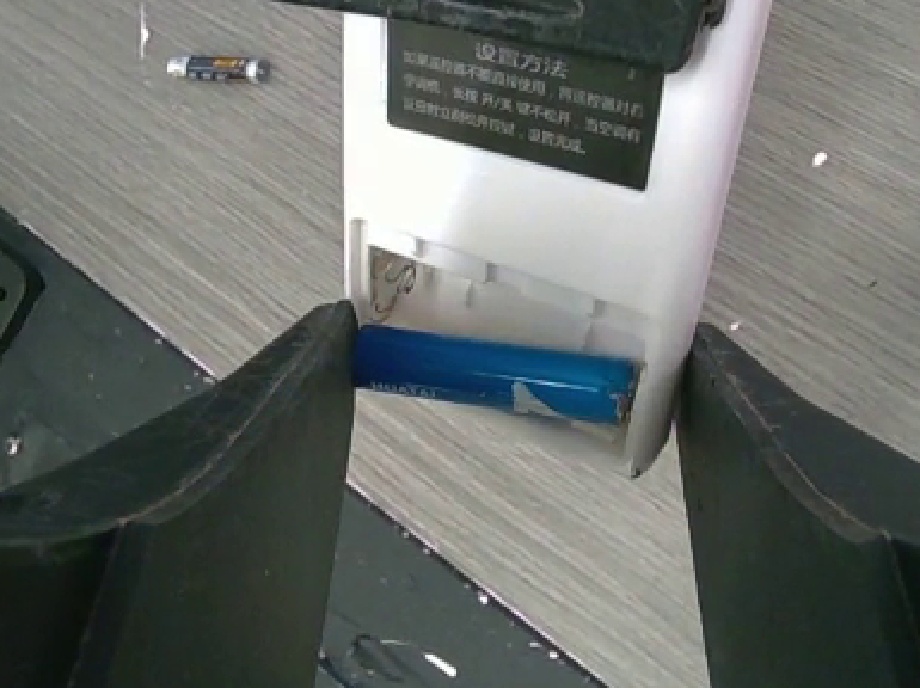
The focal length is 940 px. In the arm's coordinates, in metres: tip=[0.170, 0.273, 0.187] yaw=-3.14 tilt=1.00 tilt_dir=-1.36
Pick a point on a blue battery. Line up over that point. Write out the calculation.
Blue battery: pixel (426, 366)
Spot straight below the gripper: (516, 336)
Error right in the picture ≈ -0.008 m
Error up in the picture ≈ -0.004 m
Picture right, in the arm's axes = (cos(yaw), sin(yaw)) = (cos(-3.14), sin(-3.14)) = (-1.000, -0.002)
Picture up, in the arm's axes = (-sin(yaw), cos(yaw)) = (0.002, -1.000)
Move = error right · picture right + error up · picture up = -0.008 · (-1.000, -0.002) + (-0.004) · (0.002, -1.000) = (0.008, 0.004) m
New position = tip + move = (0.170, 0.273) + (0.008, 0.004) = (0.178, 0.277) m
Distance to move = √(0.008² + 0.004²) = 0.009 m
Lined up before moving (within 0.02 m)? 0.009 < 0.02, so yes
